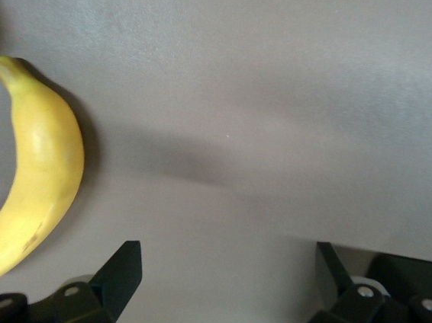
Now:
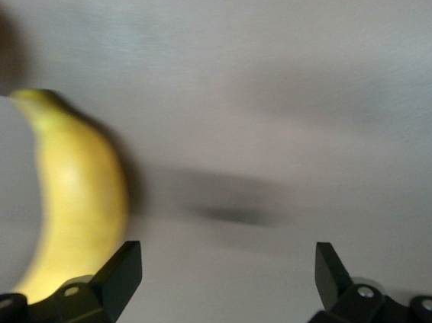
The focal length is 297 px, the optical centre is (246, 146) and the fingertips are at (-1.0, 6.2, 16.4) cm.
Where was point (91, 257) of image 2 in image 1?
[52, 205]
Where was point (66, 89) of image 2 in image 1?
[36, 59]
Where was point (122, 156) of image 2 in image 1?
[82, 119]
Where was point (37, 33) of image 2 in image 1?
[11, 7]
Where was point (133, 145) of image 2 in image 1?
[92, 111]
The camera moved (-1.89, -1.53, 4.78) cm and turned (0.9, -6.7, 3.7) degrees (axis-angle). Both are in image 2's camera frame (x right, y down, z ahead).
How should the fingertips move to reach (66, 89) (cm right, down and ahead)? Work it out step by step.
Same point in image 1: (36, 59)
Lens distortion: small, but there's too little parallax to triangulate reliably
Depth by eye ≈ 18.0 cm
Right of the camera = (x - centre x) · depth / focal length = (66 - 246) · 18.0 / 297 = -10.9 cm
Down from the camera = (y - centre y) · depth / focal length = (89 - 146) · 18.0 / 297 = -3.5 cm
Offset = (right, down, depth) - fingertips = (-10.9, -3.5, 18.0) - (-1.0, 6.2, 16.4) = (-9.9, -9.7, 1.6) cm
Between the fingers? no
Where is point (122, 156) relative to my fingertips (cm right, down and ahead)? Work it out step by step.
Same point in image 1: (82, 119)
Lens distortion: small
With the camera's turn undone = (82, 119) rotated by (-0.9, 6.7, -3.7) degrees = (124, 134)
Shift in y = 134 - 156 = -22 px
Pixels from centre = 134 - 146 = -12 px
Depth = (focal length · move down - pixels from centre · move ahead) / shift = (297 · (-1.53) - (-12) · 4.78) / (-22) = (-454.41 - (-57.36)) / (-22) = -397.05 / (-22) = 18.0 cm
Right of the camera = (x - centre x) · depth / focal length = (122 - 246) · 18.0 / 297 = -7.5 cm
Down from the camera = (y - centre y) · depth / focal length = (156 - 146) · 18.0 / 297 = 0.6 cm
Offset = (right, down, depth) - fingertips = (-7.5, 0.6, 18.0) - (-1.0, 6.2, 16.4) = (-6.5, -5.6, 1.6) cm
Between the fingers? no
